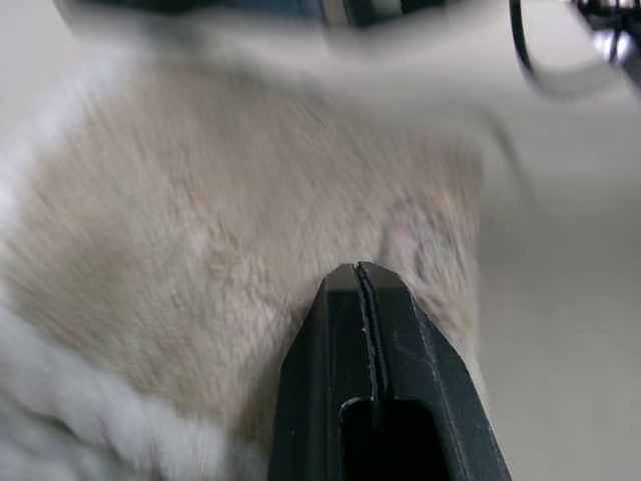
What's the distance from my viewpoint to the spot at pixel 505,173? approximately 0.135 meters
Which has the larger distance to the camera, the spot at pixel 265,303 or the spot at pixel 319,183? the spot at pixel 319,183
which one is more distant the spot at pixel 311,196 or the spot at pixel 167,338 the spot at pixel 311,196
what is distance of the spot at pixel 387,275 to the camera approximately 0.081 meters
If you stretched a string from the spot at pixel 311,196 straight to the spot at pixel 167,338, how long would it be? approximately 0.051 meters
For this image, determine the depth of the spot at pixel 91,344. approximately 0.078 meters
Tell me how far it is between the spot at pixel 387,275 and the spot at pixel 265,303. approximately 0.027 meters
